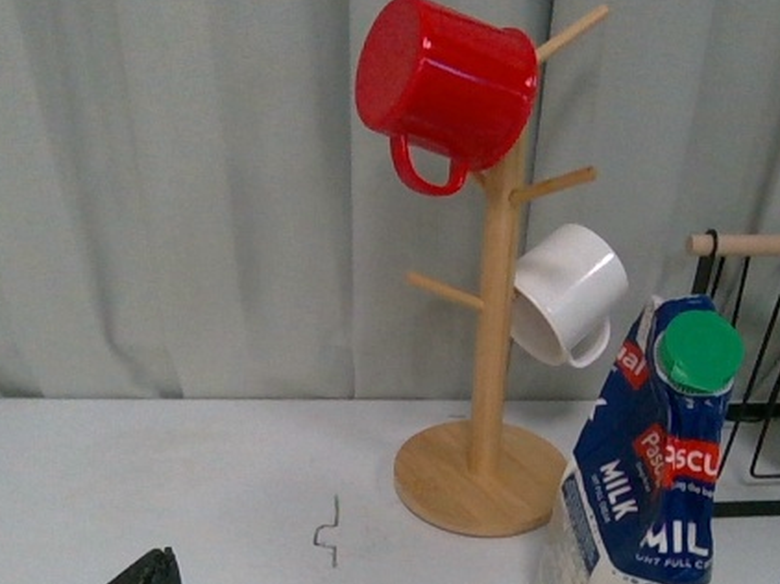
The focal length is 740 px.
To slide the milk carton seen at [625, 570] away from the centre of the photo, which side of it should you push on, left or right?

left

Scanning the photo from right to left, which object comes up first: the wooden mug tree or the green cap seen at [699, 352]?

the green cap

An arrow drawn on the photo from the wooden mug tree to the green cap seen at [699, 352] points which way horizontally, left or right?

right

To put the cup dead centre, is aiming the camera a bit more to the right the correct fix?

yes

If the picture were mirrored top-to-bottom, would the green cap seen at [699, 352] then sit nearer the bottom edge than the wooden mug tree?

yes

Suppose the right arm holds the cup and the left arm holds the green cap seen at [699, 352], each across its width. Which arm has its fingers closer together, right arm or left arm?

left arm

